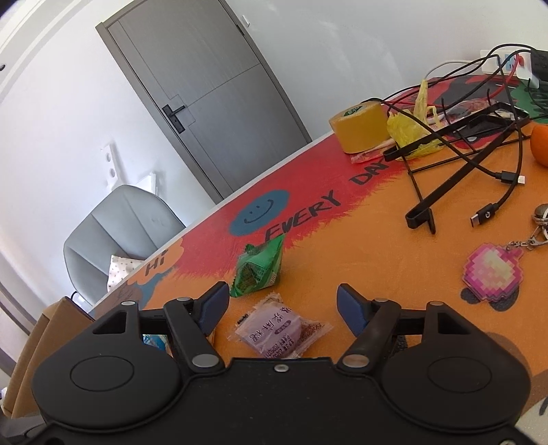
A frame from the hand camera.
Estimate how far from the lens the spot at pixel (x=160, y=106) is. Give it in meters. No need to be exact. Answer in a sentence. From the lens, the spot at pixel (x=160, y=106) is about 1.46 m away.
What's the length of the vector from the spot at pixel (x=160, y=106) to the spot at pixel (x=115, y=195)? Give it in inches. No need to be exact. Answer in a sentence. The distance separating the spot at pixel (x=160, y=106) and the spot at pixel (x=115, y=195) is roughly 38 in.
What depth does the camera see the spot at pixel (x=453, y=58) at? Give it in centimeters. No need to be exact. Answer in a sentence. Relative to the camera, the spot at pixel (x=453, y=58) sits at a depth of 39 cm.
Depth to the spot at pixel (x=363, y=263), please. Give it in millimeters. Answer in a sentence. The distance between the lens and the spot at pixel (x=363, y=263) is 182 mm.
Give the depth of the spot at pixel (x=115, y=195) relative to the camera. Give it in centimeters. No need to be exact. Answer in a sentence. The spot at pixel (x=115, y=195) has a depth from the camera of 82 cm.
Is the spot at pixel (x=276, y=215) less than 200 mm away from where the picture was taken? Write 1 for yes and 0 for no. 0
